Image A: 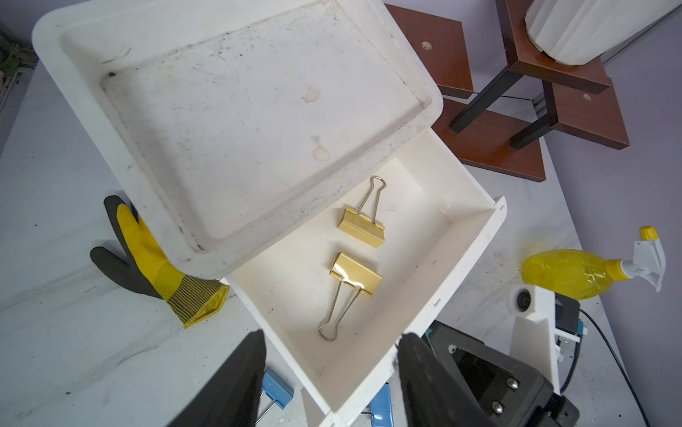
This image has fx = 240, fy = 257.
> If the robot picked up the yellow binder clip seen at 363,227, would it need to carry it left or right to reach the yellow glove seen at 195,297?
left
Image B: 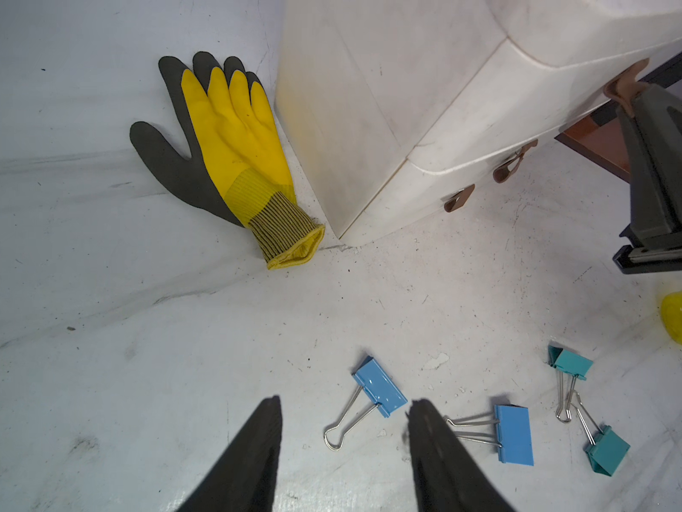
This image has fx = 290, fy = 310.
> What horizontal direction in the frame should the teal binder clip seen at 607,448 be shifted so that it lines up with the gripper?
left
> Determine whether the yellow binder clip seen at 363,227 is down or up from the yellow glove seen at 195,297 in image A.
up
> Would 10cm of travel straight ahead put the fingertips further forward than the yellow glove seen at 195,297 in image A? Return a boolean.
false
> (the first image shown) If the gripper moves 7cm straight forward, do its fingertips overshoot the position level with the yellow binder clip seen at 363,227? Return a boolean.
false
